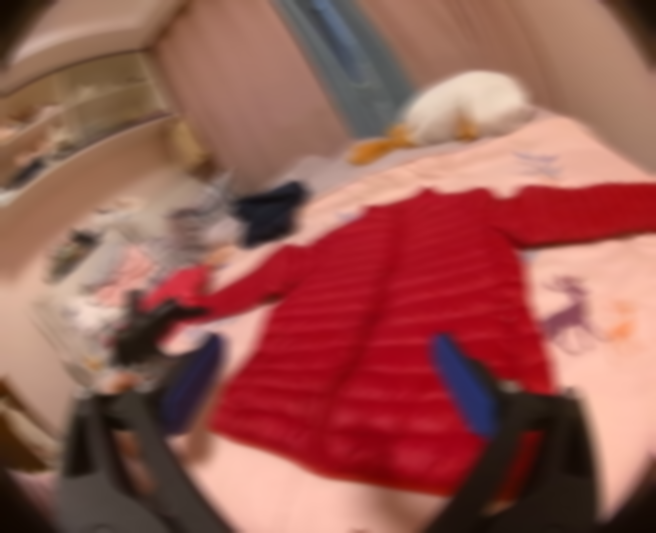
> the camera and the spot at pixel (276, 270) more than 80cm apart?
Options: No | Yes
No
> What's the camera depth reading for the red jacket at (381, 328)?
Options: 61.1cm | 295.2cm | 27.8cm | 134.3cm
27.8cm
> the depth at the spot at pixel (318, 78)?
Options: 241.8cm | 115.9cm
115.9cm
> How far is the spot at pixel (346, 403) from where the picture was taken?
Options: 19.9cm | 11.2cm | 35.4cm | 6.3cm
19.9cm
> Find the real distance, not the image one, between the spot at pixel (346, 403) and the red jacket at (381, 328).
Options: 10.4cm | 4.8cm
10.4cm
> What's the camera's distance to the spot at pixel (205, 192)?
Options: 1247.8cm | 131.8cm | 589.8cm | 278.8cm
131.8cm
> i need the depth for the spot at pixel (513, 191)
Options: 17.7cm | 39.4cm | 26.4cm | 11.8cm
39.4cm
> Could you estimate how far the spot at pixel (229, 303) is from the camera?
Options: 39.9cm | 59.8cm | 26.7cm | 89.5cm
59.8cm
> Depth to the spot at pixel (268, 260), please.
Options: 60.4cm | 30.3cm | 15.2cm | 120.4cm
60.4cm
